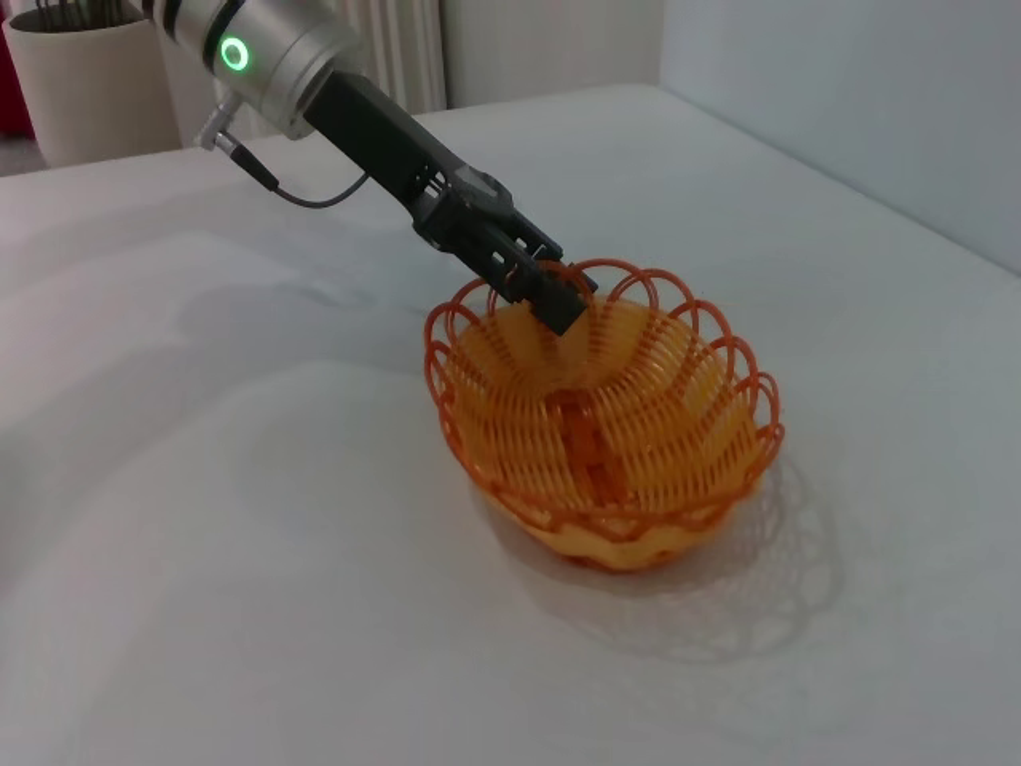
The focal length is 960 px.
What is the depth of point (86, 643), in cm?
32.5
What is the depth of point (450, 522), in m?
0.369
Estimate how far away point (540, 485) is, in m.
0.372
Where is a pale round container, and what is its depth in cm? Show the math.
Position in the image: (88, 82)
Edge pixels: (22, 93), (162, 62)
Apparent size = sqrt((162 - 22)**2 + (93 - 62)**2) = 143 px
Real size ~ 27.5 cm
Depth = focal length * real size / apparent size = 960 * 27.5 / 143 = 184.6 cm
